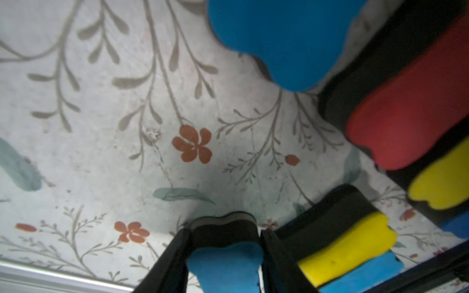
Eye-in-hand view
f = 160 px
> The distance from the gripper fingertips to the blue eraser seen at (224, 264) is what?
Roughly 14 mm
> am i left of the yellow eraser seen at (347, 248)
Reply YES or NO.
YES
